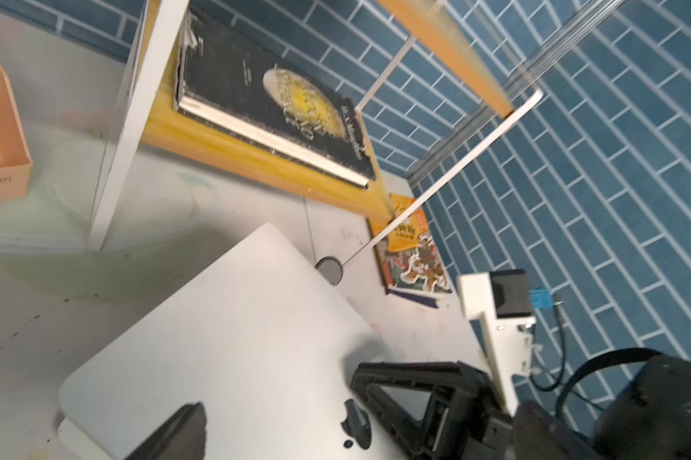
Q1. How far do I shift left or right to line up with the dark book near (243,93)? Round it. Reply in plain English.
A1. 11 cm to the left, roughly.

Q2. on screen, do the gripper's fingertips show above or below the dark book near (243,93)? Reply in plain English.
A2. The gripper's fingertips appear below the dark book near (243,93) in the photo.

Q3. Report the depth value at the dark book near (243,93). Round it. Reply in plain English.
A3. Close to 31 cm.

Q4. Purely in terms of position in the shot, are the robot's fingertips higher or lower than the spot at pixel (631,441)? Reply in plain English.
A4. The robot's fingertips are higher in the shot.

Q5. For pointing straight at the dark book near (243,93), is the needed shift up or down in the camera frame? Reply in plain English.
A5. Nudge it up.

